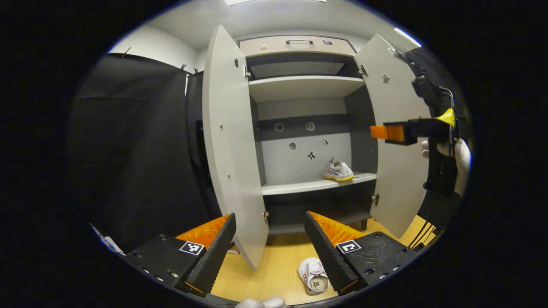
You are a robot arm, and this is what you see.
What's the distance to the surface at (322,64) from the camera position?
51.0 centimeters.

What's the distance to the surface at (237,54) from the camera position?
33.0 centimeters.

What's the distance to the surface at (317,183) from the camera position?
48.4 centimeters.

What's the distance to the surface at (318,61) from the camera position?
48.4 centimeters.

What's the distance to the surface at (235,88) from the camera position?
30.8 centimeters.

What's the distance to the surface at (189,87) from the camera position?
84.1 centimeters.

